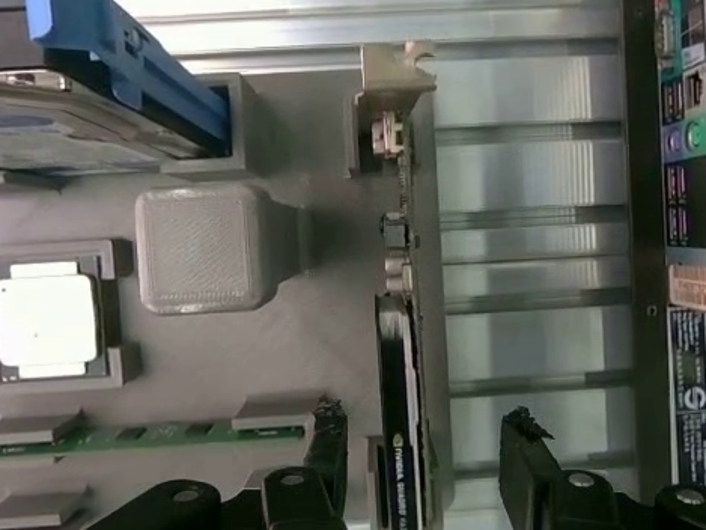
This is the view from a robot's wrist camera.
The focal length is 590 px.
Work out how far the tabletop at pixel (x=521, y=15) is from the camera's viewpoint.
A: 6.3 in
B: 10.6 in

B: 10.6 in

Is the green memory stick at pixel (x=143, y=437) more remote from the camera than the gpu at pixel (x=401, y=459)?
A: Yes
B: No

A: Yes

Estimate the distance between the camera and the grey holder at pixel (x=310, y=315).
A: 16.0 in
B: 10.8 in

B: 10.8 in

